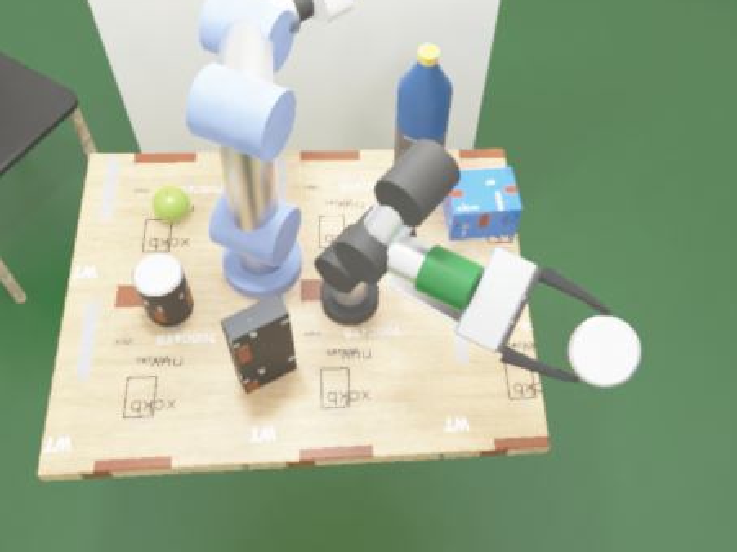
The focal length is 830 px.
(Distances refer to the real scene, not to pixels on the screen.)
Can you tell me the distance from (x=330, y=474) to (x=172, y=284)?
1.04m

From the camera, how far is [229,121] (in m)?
1.06

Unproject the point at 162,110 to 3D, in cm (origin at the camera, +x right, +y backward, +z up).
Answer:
(-44.1, -184.2, 35.8)

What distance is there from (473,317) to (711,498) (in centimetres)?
145.2

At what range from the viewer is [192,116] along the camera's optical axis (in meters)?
1.08

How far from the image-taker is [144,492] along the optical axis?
7.009 feet

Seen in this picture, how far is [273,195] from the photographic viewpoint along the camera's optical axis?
4.009 ft

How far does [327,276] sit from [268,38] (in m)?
0.36

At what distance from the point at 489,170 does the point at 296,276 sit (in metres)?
0.38

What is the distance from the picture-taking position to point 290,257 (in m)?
1.38

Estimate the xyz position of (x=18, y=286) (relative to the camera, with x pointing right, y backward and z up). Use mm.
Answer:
(-948, -2367, -28)

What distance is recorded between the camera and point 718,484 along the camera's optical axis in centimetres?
214.3

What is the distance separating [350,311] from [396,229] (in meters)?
0.35

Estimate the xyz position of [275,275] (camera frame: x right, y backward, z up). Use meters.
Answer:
(-0.149, -1.367, 0.002)

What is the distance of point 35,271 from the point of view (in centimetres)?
245.9

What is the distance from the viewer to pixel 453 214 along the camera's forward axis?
1.38m

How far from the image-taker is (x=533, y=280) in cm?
101.5
